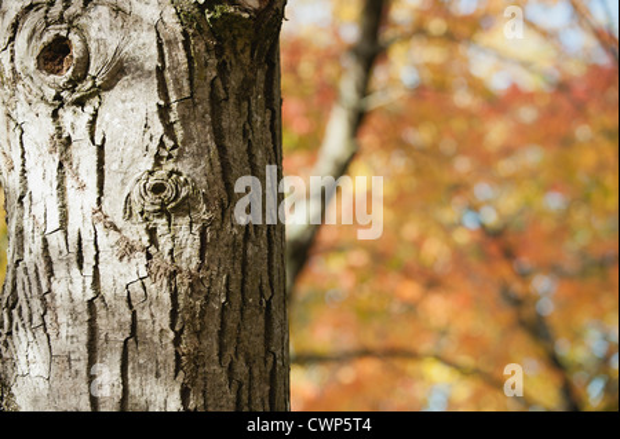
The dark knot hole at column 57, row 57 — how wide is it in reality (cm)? 3.2 cm
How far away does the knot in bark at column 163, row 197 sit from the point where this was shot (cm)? 95.2 cm
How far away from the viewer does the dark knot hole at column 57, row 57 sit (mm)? 978 mm
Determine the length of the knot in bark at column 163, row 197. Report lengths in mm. 75 mm
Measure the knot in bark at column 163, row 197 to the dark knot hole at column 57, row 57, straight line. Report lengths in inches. 7.2 in
